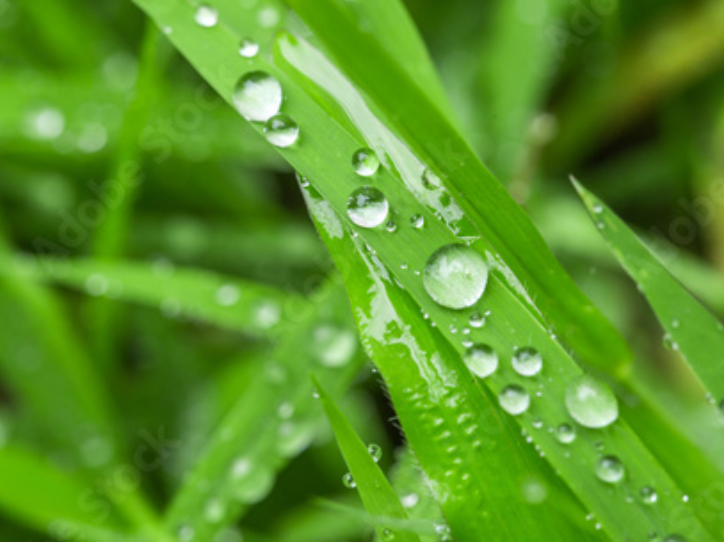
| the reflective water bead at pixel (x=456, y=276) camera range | 79 millimeters |
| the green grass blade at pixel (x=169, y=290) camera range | 108 millimeters |
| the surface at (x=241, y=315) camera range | 107 millimeters |
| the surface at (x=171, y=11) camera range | 86 millimeters |
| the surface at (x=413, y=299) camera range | 79 millimeters |
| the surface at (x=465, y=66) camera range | 145 millimeters |
